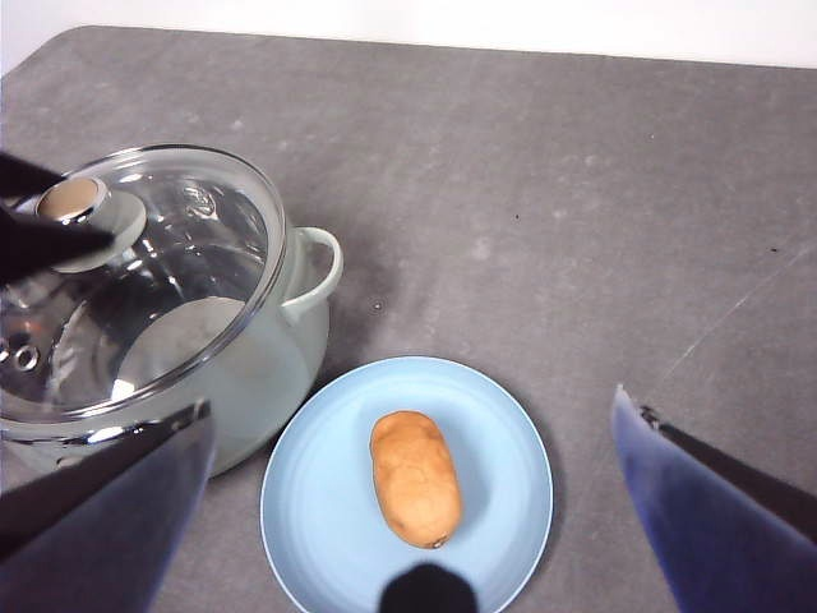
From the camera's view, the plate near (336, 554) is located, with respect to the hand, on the left.
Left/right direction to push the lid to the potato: right.
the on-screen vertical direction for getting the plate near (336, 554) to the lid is up
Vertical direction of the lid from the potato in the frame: up
